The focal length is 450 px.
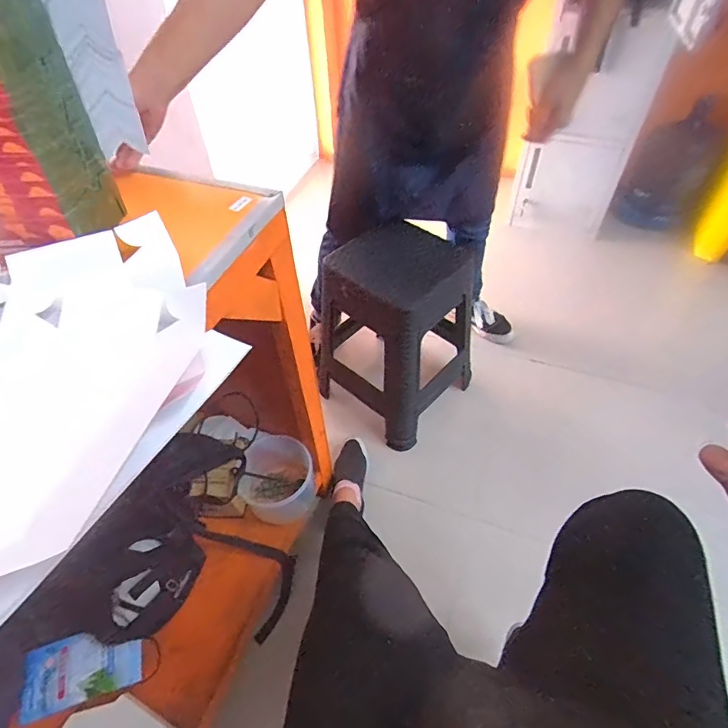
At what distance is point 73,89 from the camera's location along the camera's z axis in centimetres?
48.5

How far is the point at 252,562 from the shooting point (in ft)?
3.302

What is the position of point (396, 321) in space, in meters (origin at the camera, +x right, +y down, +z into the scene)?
(0.080, -0.104, 1.101)

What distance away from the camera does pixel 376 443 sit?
52.00 inches

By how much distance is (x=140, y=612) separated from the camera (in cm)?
89.5

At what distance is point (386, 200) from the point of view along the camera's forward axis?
1.185 m

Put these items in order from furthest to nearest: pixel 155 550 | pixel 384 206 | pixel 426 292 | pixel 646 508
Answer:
pixel 426 292, pixel 384 206, pixel 155 550, pixel 646 508

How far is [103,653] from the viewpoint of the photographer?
0.843m

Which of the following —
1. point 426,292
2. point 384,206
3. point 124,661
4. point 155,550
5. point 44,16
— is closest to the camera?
point 44,16

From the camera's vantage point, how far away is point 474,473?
125.0 cm

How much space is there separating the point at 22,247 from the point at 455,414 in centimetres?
105.7

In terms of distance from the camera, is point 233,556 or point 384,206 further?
point 384,206

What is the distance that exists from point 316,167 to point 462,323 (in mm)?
1450

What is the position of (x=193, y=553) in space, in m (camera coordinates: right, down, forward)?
(-0.370, 0.410, 0.977)

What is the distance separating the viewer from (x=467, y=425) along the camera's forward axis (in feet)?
4.211

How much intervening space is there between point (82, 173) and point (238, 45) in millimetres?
2422

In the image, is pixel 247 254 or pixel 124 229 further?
pixel 247 254

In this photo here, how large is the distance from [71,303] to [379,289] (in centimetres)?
98.0

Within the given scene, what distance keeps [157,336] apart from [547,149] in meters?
1.872

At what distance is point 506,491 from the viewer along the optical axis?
125.0cm

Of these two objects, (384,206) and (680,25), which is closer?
(384,206)

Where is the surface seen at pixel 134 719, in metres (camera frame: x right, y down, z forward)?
(-0.402, 0.621, 0.789)

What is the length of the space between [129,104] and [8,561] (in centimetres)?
46.6
